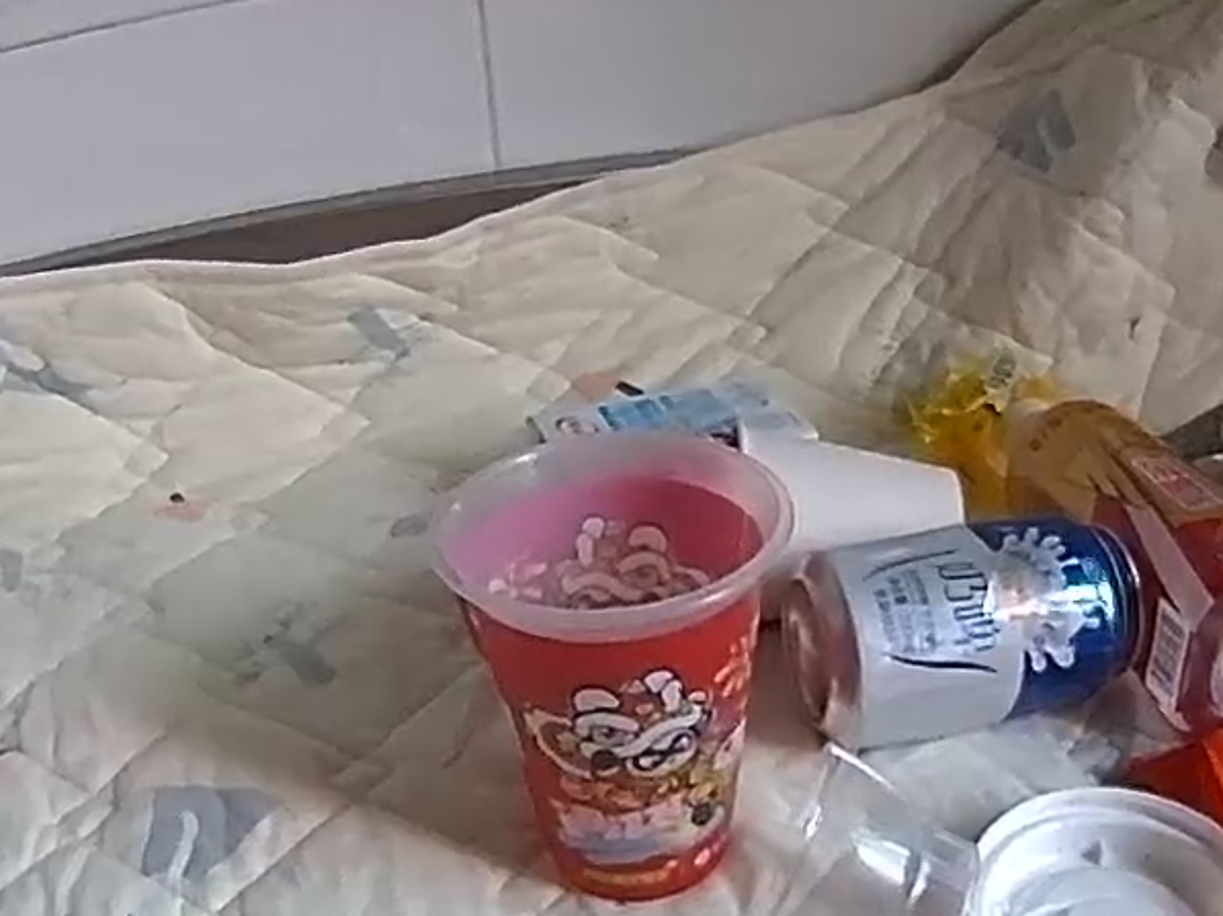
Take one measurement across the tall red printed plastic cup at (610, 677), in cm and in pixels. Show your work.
Real size: about 13.4 cm
Endpoints: (599, 899), (623, 431)
Apparent size = sqrt((623 - 599)^2 + (899 - 431)^2) = 469 px
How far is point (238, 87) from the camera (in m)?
0.545
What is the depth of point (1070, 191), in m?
0.531
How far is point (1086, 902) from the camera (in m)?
0.336
